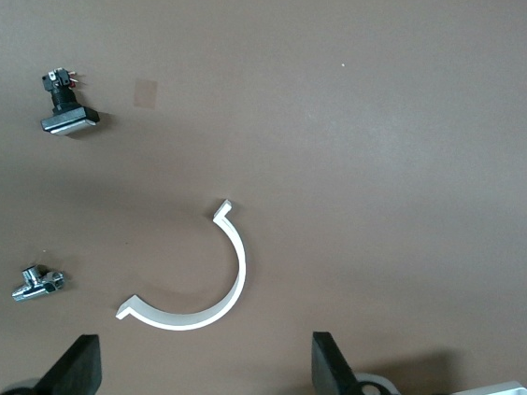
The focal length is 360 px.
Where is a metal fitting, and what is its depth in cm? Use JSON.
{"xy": [38, 283], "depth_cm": 42.8}
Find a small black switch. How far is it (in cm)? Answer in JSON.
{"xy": [65, 106], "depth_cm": 37.6}
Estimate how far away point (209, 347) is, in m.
0.47
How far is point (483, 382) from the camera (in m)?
0.48
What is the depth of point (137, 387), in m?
0.48
